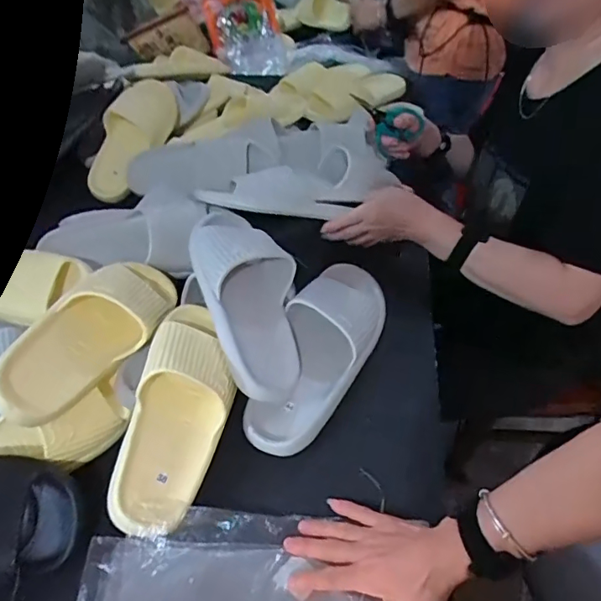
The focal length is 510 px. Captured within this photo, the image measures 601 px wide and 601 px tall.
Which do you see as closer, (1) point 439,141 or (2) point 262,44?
(1) point 439,141

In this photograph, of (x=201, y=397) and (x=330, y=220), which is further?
(x=330, y=220)

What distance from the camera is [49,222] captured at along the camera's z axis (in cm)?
104.8

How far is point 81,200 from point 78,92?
0.685ft

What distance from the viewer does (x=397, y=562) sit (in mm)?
444

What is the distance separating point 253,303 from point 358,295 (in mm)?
144

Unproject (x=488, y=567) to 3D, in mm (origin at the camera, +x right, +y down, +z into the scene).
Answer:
(153, 216, 414)

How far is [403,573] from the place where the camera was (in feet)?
1.434

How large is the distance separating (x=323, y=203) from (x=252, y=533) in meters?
0.471

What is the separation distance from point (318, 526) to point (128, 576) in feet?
0.592

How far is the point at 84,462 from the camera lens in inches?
22.04

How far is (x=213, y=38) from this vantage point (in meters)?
1.430

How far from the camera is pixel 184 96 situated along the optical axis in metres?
1.029

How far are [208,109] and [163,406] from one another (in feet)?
2.719

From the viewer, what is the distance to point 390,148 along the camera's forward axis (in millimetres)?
902

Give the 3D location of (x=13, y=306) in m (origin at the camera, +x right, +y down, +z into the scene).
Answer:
(-0.363, 0.008, 0.646)

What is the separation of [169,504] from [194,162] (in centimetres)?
55.4

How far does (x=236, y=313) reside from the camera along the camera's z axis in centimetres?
60.2

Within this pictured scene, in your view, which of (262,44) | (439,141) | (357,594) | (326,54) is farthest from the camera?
(326,54)

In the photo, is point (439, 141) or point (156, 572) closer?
point (156, 572)

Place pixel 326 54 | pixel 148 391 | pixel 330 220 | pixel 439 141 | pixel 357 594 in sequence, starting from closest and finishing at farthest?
1. pixel 357 594
2. pixel 148 391
3. pixel 330 220
4. pixel 439 141
5. pixel 326 54

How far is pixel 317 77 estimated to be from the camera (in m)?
1.167

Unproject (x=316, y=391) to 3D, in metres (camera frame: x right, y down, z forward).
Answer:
(0.018, 0.106, 0.591)
